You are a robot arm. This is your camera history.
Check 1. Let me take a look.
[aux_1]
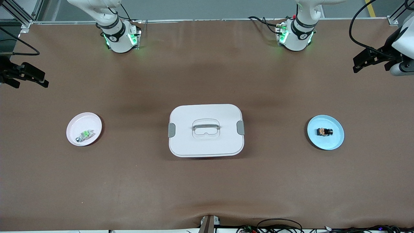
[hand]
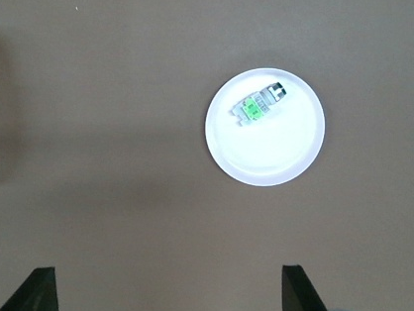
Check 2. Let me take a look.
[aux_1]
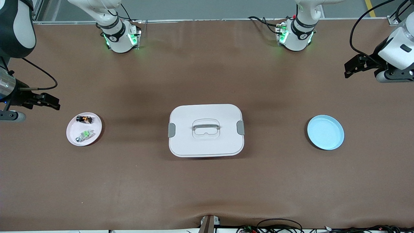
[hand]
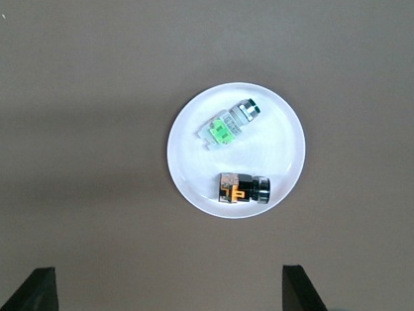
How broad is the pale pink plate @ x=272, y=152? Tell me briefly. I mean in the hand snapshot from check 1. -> 186 millimetres wide.
